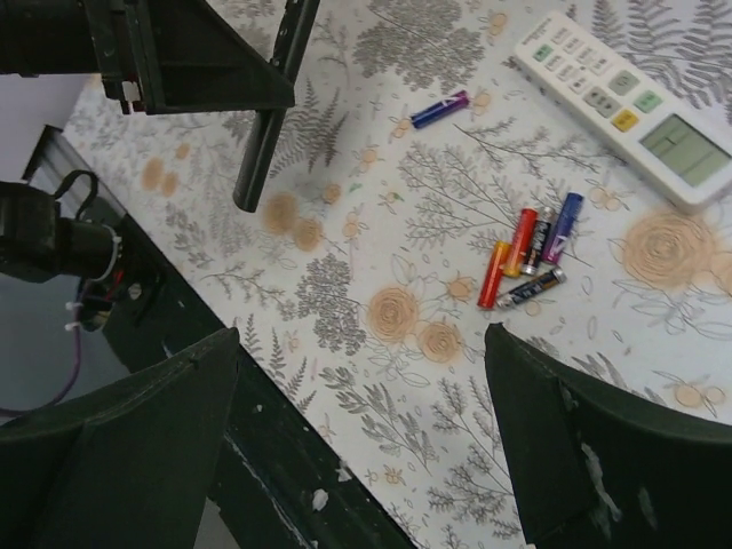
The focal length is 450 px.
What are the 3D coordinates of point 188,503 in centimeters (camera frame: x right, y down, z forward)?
(-4.2, 5.3, 10.6)

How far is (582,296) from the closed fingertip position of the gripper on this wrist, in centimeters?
17.0

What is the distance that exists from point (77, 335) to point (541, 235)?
1.786 feet

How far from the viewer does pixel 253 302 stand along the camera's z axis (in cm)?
39.8

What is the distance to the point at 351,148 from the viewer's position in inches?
14.48

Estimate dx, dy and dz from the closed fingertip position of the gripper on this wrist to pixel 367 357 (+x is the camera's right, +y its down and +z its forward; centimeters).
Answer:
(0.2, 3.8, 18.1)

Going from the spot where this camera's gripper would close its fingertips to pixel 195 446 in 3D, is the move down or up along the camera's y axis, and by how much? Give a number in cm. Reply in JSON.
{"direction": "down", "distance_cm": 2.2}

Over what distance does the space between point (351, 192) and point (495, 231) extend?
0.123 metres

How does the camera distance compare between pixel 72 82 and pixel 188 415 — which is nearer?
pixel 188 415

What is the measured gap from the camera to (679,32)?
255mm

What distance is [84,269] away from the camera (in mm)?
481

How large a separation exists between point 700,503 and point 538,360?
0.181ft

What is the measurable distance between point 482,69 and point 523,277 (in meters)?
0.153

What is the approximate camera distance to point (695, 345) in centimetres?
22.9

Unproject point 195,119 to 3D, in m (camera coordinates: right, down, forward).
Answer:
(-0.187, -0.175, 0.488)

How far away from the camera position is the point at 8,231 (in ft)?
1.304

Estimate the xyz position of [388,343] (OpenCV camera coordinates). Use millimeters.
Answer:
(16, 46, 322)

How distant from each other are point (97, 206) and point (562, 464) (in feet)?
2.014

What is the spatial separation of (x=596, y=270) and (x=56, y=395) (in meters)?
0.611

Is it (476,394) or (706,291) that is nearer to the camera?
(706,291)

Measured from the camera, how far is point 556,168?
28.0cm

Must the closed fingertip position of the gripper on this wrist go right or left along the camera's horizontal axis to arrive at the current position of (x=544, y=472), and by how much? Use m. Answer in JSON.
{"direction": "right", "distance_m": 0.041}

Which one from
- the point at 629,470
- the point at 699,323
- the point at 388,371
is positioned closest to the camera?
the point at 629,470

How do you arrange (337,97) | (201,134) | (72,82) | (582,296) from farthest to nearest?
1. (72,82)
2. (201,134)
3. (337,97)
4. (582,296)

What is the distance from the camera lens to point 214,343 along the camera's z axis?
12.5cm

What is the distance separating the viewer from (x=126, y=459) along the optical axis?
3.11 inches

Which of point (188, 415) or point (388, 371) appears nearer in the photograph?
point (188, 415)
